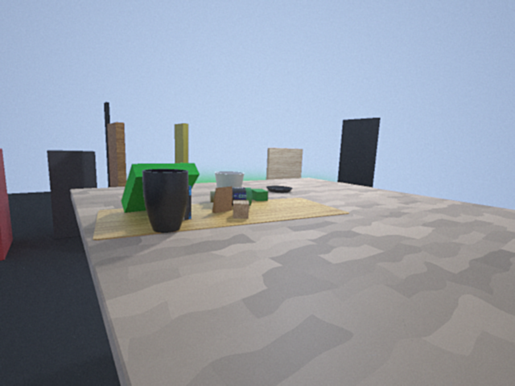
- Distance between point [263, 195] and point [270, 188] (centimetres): 17.3 centimetres
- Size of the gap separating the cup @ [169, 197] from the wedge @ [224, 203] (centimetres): 11.1 centimetres
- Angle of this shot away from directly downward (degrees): 80°
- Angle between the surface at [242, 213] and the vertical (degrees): 0°
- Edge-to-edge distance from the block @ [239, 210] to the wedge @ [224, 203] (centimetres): 3.5 centimetres
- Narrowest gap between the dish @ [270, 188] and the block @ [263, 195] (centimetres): 11.5 centimetres
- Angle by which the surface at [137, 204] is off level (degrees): 45°
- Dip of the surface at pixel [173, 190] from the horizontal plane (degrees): 88°
